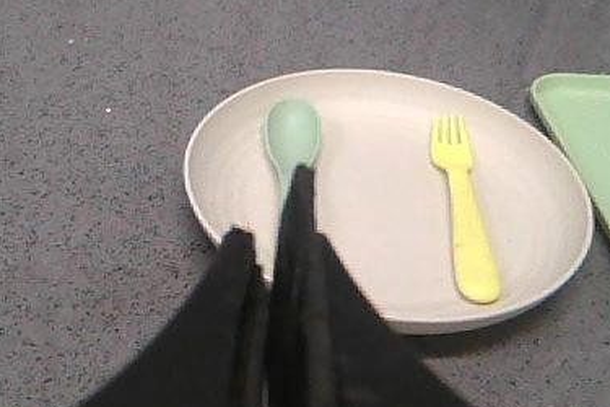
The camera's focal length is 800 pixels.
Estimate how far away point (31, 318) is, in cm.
37.9
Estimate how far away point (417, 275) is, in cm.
42.4
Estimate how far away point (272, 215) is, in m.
0.450
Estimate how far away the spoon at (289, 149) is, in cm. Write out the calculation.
Physical size ≈ 3.1 cm
Edge pixels: (267, 149), (318, 149)
Size in pixels = 318 − 267 = 51 px
Distance = focal length × physical size ÷ size in pixels = 800 × 3.1 ÷ 51 = 48.6 cm
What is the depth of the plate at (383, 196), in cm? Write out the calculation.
Physical size ≈ 22.2 cm
Edge pixels: (206, 116), (575, 270)
Size in pixels = √((575 − 206)² + (270 − 116)²) = 400 px
Distance = focal length × physical size ÷ size in pixels = 800 × 22.2 ÷ 400 = 44.4 cm
